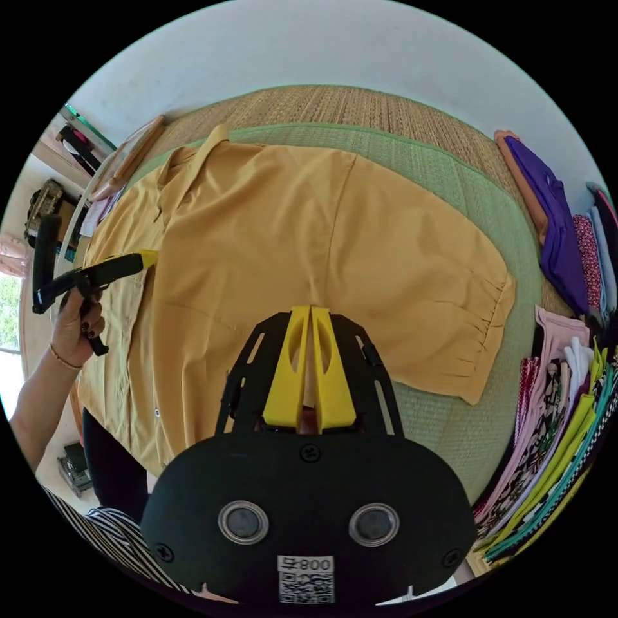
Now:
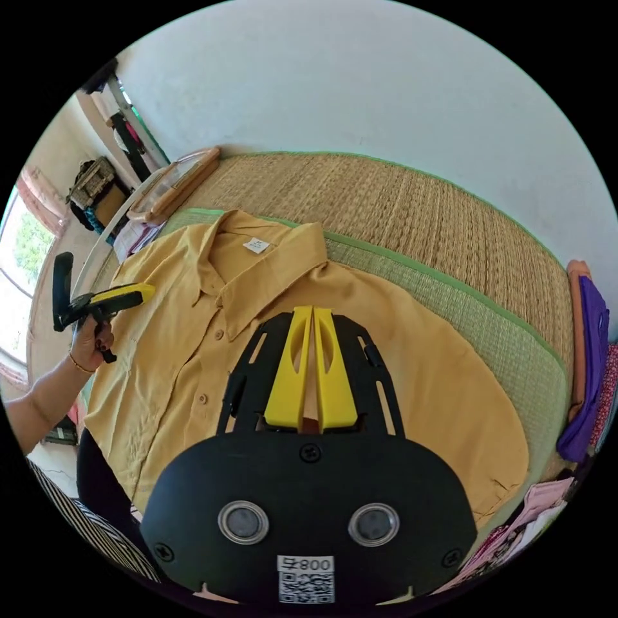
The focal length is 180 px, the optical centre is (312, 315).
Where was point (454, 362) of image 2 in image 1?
[370, 163]
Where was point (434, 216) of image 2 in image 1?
[340, 103]
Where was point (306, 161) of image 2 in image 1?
[238, 100]
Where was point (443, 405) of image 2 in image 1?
[372, 187]
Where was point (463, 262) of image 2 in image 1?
[366, 120]
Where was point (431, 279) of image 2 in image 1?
[339, 129]
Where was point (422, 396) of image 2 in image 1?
[349, 183]
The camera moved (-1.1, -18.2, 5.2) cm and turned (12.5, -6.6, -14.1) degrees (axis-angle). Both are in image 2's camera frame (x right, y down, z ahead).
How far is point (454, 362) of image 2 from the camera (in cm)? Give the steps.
Same point in image 1: (370, 163)
Lens distortion: too large to triangulate
Depth by eye ≈ 15.3 cm
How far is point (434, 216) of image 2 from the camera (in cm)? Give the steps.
Same point in image 1: (340, 103)
Lens distortion: too large to triangulate
Depth by eye ≈ 21.0 cm
